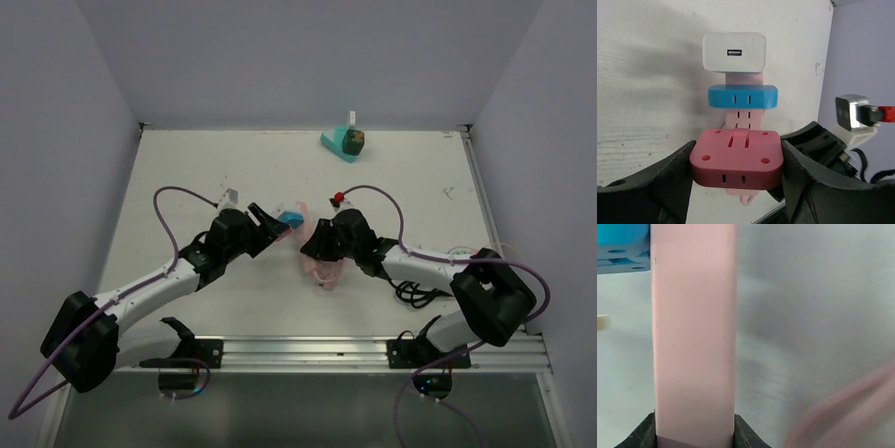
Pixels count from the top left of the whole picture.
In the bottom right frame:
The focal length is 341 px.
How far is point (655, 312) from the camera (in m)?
0.107
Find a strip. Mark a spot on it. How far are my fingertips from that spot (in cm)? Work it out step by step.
Where the fingertips would meet: at (696, 422), depth ≈ 14.9 cm
Strip: at (693, 297), depth ≈ 10.5 cm
Forward = object depth - fingertip depth = 10.5 - 14.9 = -4.4 cm
Right of the fingertips ≈ -0.1 cm
Down from the fingertips ≈ -4.4 cm
Total distance = sqrt(forward^2 + right^2 + down^2) = sqrt((-4.4)^2 + (-0.1)^2 + (-4.4)^2) = 6.2 cm
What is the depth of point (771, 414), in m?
0.202
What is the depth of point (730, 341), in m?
0.108
